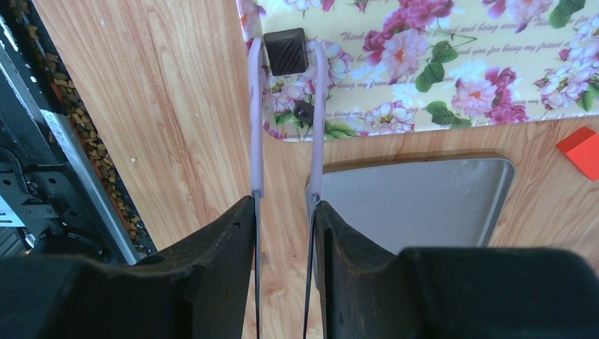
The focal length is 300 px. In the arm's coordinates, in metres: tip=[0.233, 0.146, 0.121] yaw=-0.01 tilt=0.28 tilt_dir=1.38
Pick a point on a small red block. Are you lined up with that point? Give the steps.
Small red block: pixel (579, 146)
Going straight down, the gripper lands at: (283, 114)
Offset right in the image: about 0.240 m
Offset up in the image: about -0.029 m
Image right, in the arm's axes = (cos(yaw), sin(yaw)) = (cos(-0.01), sin(-0.01)) = (1.000, -0.010)
Image up, in the arm's axes = (-sin(yaw), cos(yaw)) = (0.010, 1.000)
Move = offset right * image right + offset up * image up = 0.240 * (1.000, -0.010) + (-0.029) * (0.010, 1.000) = (0.240, -0.031) m
Target = tip + move = (0.233, 0.146) + (0.240, -0.031) = (0.473, 0.115) m
Length of the move = sqrt(0.240^2 + (-0.031)^2) = 0.242 m
Lined up (within 0.02 m)? 0.242 >= 0.02, so no
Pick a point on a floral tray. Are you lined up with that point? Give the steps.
Floral tray: pixel (443, 63)
Going straight down, the gripper lands at: (283, 114)
Offset right in the image: about 0.116 m
Offset up in the image: about 0.037 m
Image right, in the arm's axes = (cos(yaw), sin(yaw)) = (cos(-0.01), sin(-0.01)) = (1.000, -0.010)
Image up, in the arm's axes = (-sin(yaw), cos(yaw)) = (0.010, 1.000)
Move = offset right * image right + offset up * image up = 0.116 * (1.000, -0.010) + 0.037 * (0.010, 1.000) = (0.116, 0.036) m
Target = tip + move = (0.233, 0.146) + (0.116, 0.036) = (0.349, 0.182) m
Length of the move = sqrt(0.116^2 + 0.036^2) = 0.121 m
Lined up (within 0.02 m)? 0.121 >= 0.02, so no
